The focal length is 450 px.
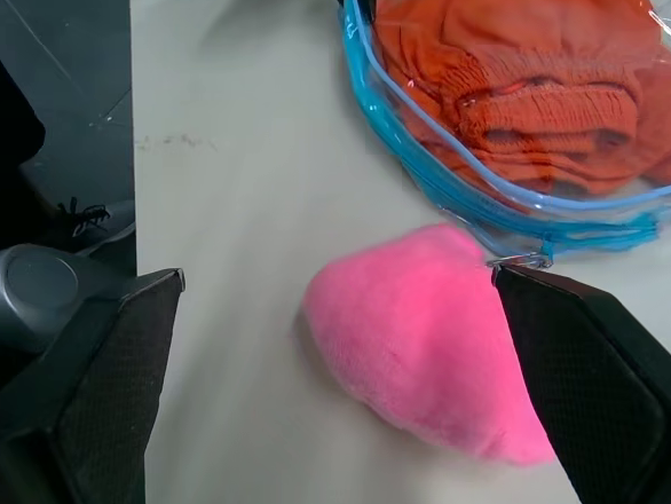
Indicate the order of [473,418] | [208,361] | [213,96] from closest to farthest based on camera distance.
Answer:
1. [473,418]
2. [208,361]
3. [213,96]

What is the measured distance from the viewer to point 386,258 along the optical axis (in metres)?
0.169

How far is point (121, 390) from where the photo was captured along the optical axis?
0.069 meters

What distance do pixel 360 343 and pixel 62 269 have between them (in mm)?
324

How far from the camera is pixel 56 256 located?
1.229 feet

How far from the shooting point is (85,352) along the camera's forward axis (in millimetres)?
62

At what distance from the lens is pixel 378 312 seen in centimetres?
15.0

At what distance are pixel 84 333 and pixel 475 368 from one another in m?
0.110

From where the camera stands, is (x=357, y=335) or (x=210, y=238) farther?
(x=210, y=238)

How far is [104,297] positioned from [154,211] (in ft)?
0.564

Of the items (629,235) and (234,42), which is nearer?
(629,235)

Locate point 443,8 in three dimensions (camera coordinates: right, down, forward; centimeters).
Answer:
(6.0, -13.6, 25.1)

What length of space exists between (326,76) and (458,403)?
21.4 cm

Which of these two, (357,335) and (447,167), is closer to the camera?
(357,335)

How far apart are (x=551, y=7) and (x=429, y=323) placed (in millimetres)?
204

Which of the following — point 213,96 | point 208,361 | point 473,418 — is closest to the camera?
point 473,418

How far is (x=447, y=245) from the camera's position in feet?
0.587

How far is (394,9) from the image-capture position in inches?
10.11

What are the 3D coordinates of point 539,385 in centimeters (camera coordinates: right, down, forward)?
(3.8, 2.5, 8.5)

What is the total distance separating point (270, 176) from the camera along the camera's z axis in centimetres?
24.6

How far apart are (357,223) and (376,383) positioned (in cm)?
9.6

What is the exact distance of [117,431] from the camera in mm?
67

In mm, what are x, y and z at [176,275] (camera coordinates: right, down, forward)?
(-36, 5, 100)
